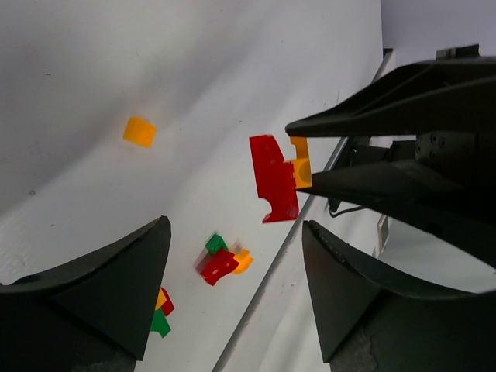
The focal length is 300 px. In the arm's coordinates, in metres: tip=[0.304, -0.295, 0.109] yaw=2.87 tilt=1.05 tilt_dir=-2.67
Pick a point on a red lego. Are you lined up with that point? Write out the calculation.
Red lego: pixel (274, 178)
Spot straight below the gripper: (124, 189)
Gap right in the image ≈ 0.027 m
Gap up in the image ≈ 0.019 m
Image right, in the arm's axes = (cos(yaw), sin(yaw)) = (cos(2.87), sin(2.87)) = (-0.963, 0.268)
Image up, in the arm's axes = (-sin(yaw), cos(yaw)) = (-0.268, -0.963)
Move = gap right * image right + gap up * image up = 0.027 * (-0.963, 0.268) + 0.019 * (-0.268, -0.963) = (-0.031, -0.011) m
Target = tip + move = (0.304, -0.295) + (-0.031, -0.011) = (0.273, -0.306) m
Distance to move = sqrt((-0.031)^2 + (-0.011)^2) = 0.033 m
Lined up (within 0.02 m)? 0.033 >= 0.02, so no
